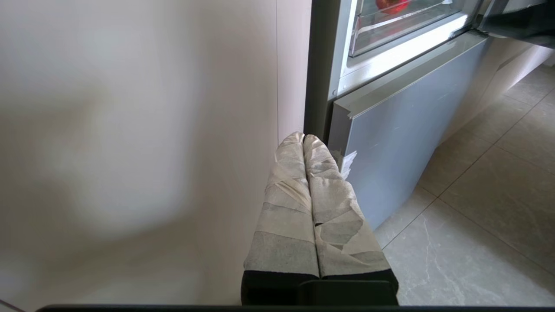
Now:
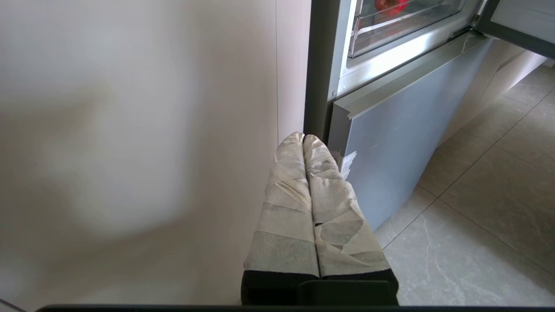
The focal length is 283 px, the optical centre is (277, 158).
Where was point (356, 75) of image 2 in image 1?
[357, 74]
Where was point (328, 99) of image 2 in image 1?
[329, 98]
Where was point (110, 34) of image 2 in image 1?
[109, 33]
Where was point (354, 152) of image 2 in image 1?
[354, 152]
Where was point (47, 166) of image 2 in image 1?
[46, 166]
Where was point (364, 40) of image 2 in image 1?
[364, 39]
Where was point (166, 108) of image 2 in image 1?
[165, 107]
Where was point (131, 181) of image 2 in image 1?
[131, 181]
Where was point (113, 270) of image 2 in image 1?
[112, 270]
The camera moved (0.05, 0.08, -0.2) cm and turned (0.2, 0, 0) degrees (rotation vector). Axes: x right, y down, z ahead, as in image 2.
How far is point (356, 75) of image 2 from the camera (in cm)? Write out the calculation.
Same point in image 1: (357, 74)
Lens distortion: small
With the camera's turn undone = (357, 74) rotated by (-0.2, 0, 0) degrees = (357, 75)
Disparity in x = 357 - 356 = 1 px, too small to triangulate
Estimated depth ≈ 56.2 cm
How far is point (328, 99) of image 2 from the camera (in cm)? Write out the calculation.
Same point in image 1: (329, 98)
Lens distortion: small
With the camera's turn undone = (329, 98) rotated by (-0.2, 0, 0) degrees = (329, 99)
Disparity in x = 329 - 328 = 1 px, too small to triangulate
Estimated depth ≈ 53.7 cm
